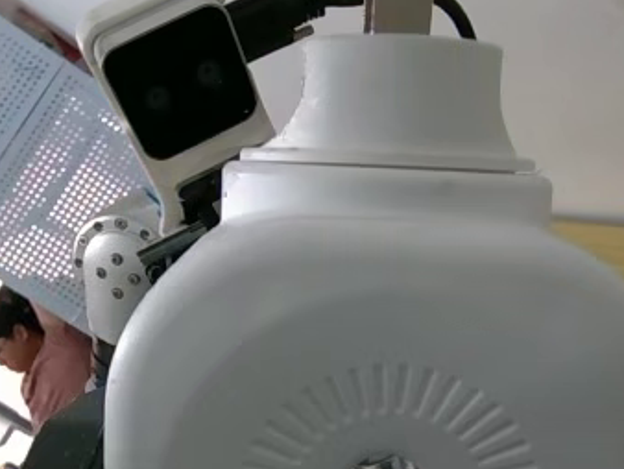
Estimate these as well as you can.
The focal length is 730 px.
quick q: the spot at [355, 263] under 1 in from the cam? Reply YES or NO.

NO.

Estimate the distance from the camera to the spot at [392, 41].

Approx. 2.9 in.

What's the depth of the spot at [466, 181] in this frame?

Approx. 2.8 in.

